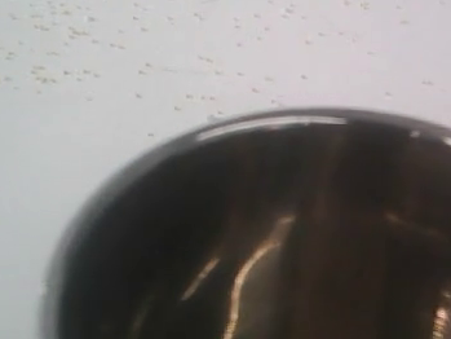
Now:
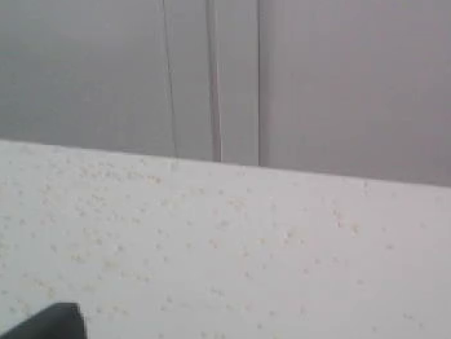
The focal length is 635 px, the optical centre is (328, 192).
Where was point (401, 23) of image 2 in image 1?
out of view
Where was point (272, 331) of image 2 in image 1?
[268, 95]
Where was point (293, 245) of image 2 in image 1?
[293, 19]
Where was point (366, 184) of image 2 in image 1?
out of view
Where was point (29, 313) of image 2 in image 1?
out of view
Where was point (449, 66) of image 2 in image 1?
out of view
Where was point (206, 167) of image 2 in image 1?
out of view
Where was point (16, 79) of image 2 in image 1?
out of view
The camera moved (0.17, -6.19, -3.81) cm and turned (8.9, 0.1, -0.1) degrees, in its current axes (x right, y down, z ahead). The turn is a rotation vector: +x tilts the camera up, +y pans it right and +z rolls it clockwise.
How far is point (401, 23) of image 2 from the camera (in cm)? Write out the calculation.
In image 1: out of view, so can't triangulate
Depth by eye ≈ 79.0 cm
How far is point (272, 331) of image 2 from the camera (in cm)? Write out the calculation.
In image 1: (268, 95)
Lens distortion: small
Corrected for the turn = (268, 95) rotated by (-8.9, -0.1, 0.1) degrees = (268, 194)
Shift in y = 194 - 331 = -137 px
Pixels from centre = 194 - 192 = 2 px
Depth = (focal length * move down - pixels from centre * move ahead) / shift = (635 * (-6.19) - 2 * (-3.81)) / (-137) = (-3930.65 - (-7.62)) / (-137) = -3923.03 / (-137) = 28.6 cm
